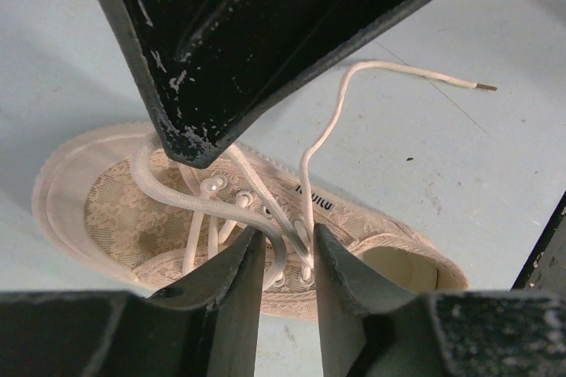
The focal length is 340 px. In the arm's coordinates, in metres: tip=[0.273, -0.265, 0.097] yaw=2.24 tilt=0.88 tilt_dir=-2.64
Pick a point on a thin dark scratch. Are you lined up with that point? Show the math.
Thin dark scratch: pixel (484, 129)
Where the gripper would land if lowered vertically: (280, 225)
Error right in the image ≈ 0.181 m
Error up in the image ≈ 0.063 m
Image right, in the arm's axes = (cos(yaw), sin(yaw)) = (cos(2.24), sin(2.24)) = (-0.620, 0.784)
Image up, in the arm's axes = (-sin(yaw), cos(yaw)) = (-0.784, -0.620)
Move = error right * image right + error up * image up = 0.181 * (-0.620, 0.784) + 0.063 * (-0.784, -0.620) = (-0.162, 0.103) m
Goal = tip + move = (0.273, -0.265) + (-0.162, 0.103) = (0.111, -0.162) m
Length of the move = sqrt((-0.162)^2 + 0.103^2) = 0.192 m
Lined up (within 0.02 m)? 0.192 >= 0.02, so no
